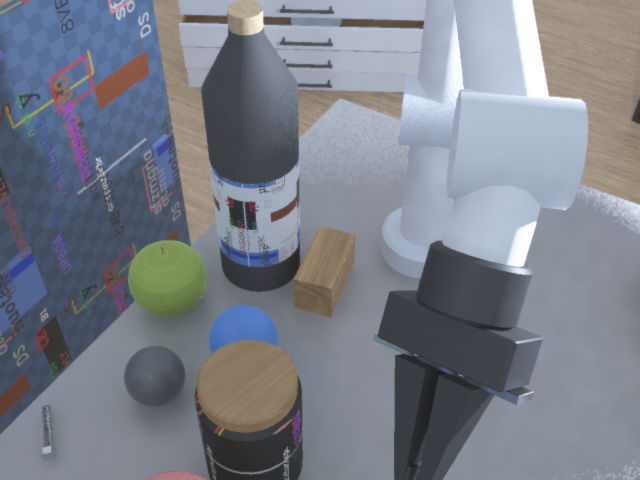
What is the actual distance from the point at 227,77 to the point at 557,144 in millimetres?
313

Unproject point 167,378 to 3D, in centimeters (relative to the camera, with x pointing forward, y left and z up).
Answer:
(69.7, 13.9, -12.6)

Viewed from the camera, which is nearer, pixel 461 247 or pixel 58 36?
pixel 461 247

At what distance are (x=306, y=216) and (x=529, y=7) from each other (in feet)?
1.450

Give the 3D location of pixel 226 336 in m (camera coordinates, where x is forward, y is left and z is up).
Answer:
(0.715, 0.087, -0.090)

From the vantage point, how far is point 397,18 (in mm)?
2314

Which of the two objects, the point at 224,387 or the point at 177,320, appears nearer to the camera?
the point at 224,387

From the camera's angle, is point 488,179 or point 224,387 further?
point 224,387

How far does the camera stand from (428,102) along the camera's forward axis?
70.6 centimetres

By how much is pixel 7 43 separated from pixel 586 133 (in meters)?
0.782

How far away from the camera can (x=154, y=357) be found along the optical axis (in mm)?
701

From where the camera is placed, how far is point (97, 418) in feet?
2.363

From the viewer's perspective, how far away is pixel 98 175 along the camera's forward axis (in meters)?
1.227

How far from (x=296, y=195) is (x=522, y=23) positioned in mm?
322

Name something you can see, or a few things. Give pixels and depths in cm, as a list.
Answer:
- block (324, 271): 79.1 cm
- ball (154, 376): 69.3 cm

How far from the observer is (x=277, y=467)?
2.039 feet

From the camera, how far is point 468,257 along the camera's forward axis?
0.471 meters

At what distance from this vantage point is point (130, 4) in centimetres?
114.2
